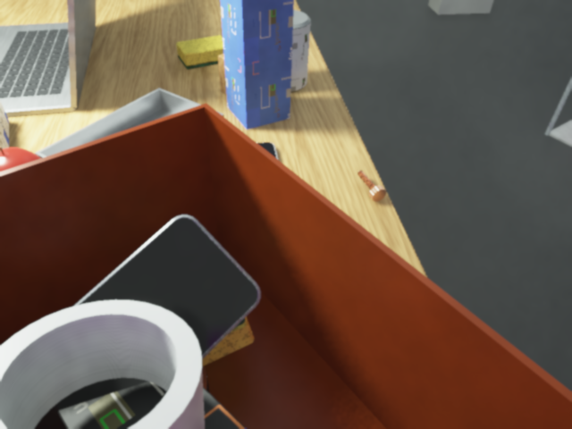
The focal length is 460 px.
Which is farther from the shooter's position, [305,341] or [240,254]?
[240,254]

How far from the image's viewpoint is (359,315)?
1.054 feet

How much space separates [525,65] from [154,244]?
2.721 m

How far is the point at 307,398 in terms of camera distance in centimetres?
37.6

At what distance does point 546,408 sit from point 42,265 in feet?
1.172

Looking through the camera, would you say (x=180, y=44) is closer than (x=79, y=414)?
No

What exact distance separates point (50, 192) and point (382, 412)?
29.9 centimetres

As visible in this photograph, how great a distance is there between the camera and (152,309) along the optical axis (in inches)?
9.77

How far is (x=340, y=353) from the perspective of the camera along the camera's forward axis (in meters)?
0.370

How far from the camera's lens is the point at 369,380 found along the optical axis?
0.349 meters

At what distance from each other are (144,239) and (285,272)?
137 millimetres

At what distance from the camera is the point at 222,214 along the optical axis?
452 mm

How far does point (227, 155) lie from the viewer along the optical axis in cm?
38.8

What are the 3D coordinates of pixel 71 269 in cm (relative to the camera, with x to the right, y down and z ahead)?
(-18.2, 4.7, 39.2)

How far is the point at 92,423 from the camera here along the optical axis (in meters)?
0.257

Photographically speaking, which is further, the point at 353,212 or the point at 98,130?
the point at 98,130

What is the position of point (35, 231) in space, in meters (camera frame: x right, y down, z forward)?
(-0.190, 0.013, 0.351)

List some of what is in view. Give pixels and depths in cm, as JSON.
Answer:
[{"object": "laptop", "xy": [46, 63], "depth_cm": 78.8}, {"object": "sponge", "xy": [200, 52], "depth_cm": 79.9}, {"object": "bolt", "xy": [374, 190], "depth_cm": 55.2}]
